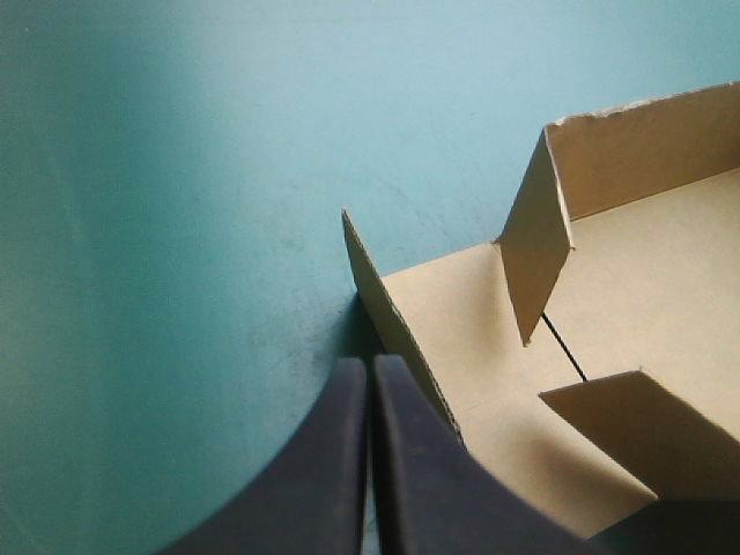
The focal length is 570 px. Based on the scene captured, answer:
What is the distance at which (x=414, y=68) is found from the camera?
0.500 meters

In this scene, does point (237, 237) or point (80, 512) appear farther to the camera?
point (237, 237)

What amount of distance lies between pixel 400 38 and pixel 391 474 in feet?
1.620

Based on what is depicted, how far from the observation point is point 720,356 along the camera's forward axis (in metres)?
0.373

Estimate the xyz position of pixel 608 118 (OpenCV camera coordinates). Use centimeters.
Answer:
(13.7, -7.4, 32.5)

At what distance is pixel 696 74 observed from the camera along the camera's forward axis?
1.813 feet

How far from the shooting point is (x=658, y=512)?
0.309 meters

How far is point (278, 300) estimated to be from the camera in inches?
14.06

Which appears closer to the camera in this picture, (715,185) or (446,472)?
(446,472)

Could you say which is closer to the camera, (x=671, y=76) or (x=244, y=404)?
(x=244, y=404)

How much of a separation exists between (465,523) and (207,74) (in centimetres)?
45.1

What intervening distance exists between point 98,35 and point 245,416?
339mm

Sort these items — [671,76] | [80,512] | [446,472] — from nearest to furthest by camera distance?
[446,472]
[80,512]
[671,76]

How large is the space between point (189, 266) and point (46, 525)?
154mm

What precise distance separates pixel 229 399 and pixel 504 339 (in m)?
0.169

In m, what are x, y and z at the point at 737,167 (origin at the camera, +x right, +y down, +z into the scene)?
(0.302, -0.066, 0.470)

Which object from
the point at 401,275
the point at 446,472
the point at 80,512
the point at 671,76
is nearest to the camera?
the point at 446,472

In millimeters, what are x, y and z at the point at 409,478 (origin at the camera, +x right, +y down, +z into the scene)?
(6, 30, 74)

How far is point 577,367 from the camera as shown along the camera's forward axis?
1.159 feet

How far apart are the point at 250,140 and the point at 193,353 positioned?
0.171m

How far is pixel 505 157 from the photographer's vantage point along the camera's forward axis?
1.516 ft

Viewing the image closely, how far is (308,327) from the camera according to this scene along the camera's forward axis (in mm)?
350

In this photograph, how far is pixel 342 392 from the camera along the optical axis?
0.323ft
